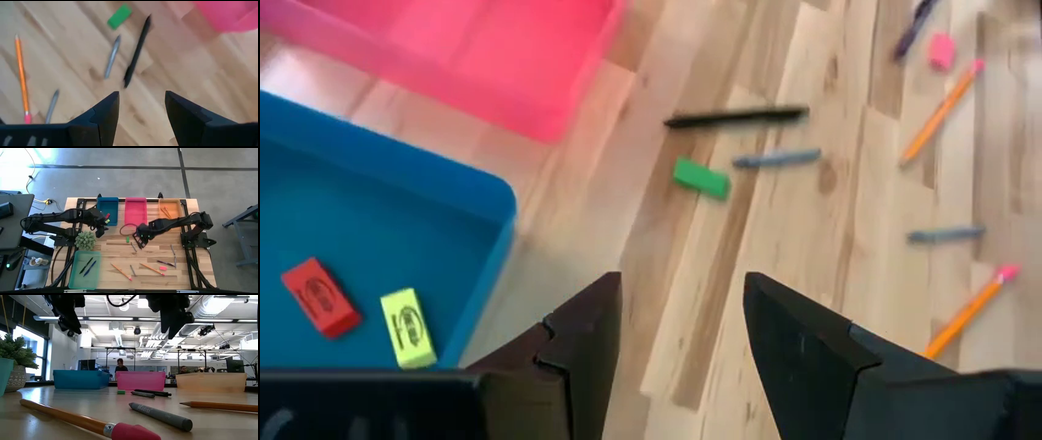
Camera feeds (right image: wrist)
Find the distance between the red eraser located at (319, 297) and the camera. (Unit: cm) Close to 24.3 cm.
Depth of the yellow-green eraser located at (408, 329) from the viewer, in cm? Maybe 24.8 cm.
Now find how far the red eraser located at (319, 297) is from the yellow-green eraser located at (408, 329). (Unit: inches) Just about 2.2 in.
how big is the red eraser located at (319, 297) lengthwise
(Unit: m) Somewhere around 0.051 m.
